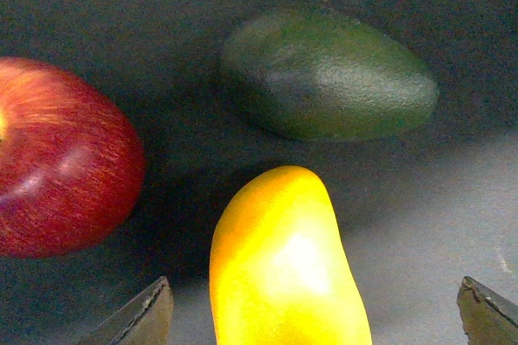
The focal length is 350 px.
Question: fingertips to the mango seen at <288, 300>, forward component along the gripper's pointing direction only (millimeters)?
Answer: 14 millimeters ahead.

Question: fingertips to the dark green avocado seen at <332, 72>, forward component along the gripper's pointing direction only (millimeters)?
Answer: 68 millimeters ahead.

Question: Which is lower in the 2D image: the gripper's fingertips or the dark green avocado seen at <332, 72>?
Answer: In the 2D image, the gripper's fingertips appear lower than the dark green avocado seen at <332, 72>.

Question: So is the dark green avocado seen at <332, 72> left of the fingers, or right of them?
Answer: For the dark green avocado seen at <332, 72>, it's right.

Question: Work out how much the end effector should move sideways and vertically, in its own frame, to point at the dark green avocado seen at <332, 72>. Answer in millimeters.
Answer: Aligning the claw with the dark green avocado seen at <332, 72> in the gripper frame takes 12 millimeters to the right and 47 millimeters up.

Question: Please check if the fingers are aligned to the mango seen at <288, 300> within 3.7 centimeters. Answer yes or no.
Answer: Yes.

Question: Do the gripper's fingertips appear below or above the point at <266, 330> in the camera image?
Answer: In the camera image, the gripper's fingertips are above the point at <266, 330>.

